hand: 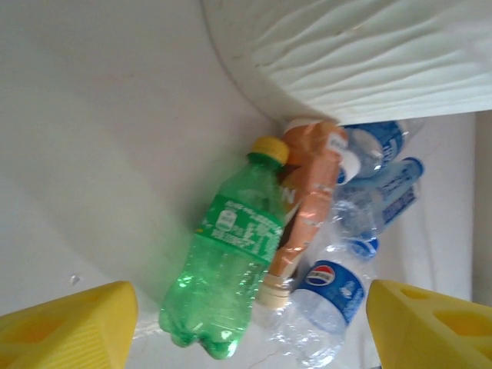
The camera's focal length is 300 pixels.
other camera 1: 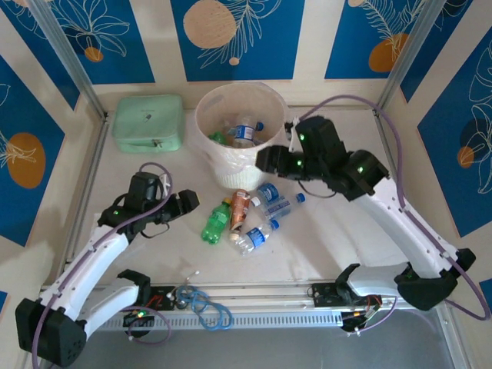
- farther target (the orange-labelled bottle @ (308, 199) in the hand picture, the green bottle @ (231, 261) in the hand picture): The orange-labelled bottle
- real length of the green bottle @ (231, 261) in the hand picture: 15.5 cm
